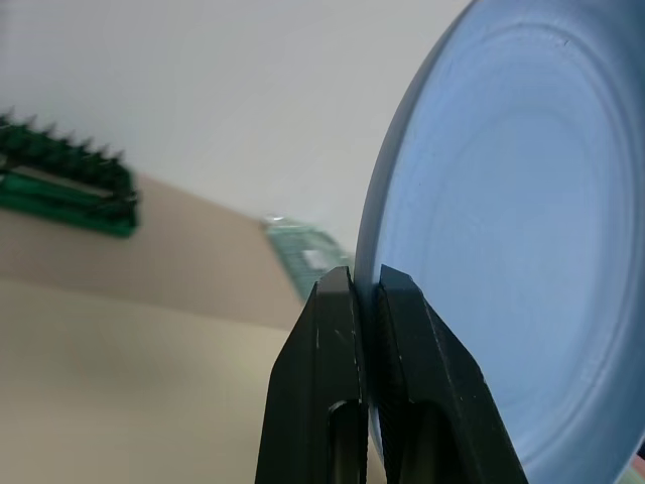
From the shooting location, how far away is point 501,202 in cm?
13.4

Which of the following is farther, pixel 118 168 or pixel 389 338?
pixel 118 168

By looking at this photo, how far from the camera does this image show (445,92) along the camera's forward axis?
0.361 feet

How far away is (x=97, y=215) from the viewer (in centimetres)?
34.9

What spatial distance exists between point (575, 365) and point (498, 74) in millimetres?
134

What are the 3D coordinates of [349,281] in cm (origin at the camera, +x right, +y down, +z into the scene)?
(0.6, 0.8, 8.5)

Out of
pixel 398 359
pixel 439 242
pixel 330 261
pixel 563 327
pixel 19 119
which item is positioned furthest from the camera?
pixel 330 261

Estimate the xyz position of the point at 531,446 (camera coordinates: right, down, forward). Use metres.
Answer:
(0.084, 0.081, 0.158)

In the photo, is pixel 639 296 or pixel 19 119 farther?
pixel 19 119

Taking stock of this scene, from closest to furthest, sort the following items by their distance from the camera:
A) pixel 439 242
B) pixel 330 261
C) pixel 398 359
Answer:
pixel 398 359
pixel 439 242
pixel 330 261

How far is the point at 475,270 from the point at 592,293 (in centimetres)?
9.0

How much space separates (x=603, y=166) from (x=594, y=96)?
3.2cm

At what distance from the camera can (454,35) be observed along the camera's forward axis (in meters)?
0.092

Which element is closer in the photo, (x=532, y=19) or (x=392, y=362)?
(x=392, y=362)

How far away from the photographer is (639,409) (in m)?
0.180

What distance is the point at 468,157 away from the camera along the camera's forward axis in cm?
12.2

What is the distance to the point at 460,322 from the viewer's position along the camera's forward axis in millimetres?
129

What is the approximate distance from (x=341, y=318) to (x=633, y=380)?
186 millimetres

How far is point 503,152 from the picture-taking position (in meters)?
0.131

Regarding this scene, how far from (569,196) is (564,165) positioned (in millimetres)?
14

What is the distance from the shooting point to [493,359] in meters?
0.143

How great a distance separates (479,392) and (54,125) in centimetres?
45.0

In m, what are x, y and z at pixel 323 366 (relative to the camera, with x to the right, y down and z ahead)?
(0.000, 0.020, 0.064)
